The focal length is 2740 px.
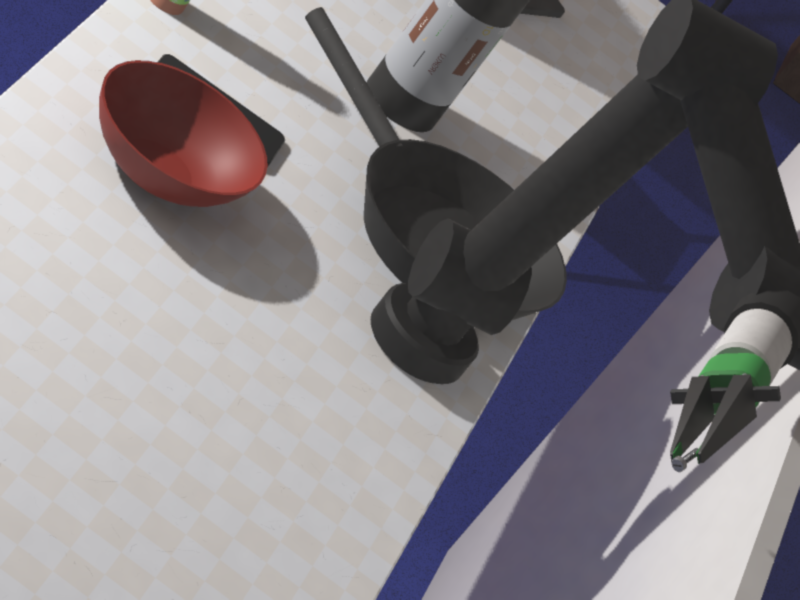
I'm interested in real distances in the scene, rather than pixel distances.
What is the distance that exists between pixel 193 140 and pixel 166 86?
5.8 centimetres

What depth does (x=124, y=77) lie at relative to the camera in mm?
2610

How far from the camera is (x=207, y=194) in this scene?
252.8 cm

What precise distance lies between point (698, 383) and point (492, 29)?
0.817 m

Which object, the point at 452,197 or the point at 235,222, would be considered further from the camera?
the point at 452,197

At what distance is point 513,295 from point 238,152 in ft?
1.003

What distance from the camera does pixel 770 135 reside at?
219.39 inches

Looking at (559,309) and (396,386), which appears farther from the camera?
(559,309)

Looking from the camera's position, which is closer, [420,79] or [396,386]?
[396,386]

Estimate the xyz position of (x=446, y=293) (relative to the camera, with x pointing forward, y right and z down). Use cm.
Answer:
(255.4, 4.3, -0.6)

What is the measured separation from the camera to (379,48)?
3.016 metres

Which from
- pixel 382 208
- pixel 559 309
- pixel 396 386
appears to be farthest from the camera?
pixel 559 309

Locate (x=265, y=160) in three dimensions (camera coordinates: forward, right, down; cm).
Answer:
(261.6, -12.8, -13.3)

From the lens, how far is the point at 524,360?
4466 millimetres

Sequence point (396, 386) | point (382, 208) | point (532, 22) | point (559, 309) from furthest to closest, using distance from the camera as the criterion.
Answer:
1. point (559, 309)
2. point (532, 22)
3. point (382, 208)
4. point (396, 386)

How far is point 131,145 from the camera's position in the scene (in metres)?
2.509

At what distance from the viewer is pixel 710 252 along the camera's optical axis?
3608 mm

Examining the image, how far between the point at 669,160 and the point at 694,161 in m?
0.077

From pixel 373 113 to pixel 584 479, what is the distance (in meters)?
0.631

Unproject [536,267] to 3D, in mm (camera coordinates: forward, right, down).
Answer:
(2829, 141, -34)

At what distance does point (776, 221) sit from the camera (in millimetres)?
2280

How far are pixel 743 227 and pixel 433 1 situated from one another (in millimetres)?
683

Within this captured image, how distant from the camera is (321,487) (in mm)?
2405
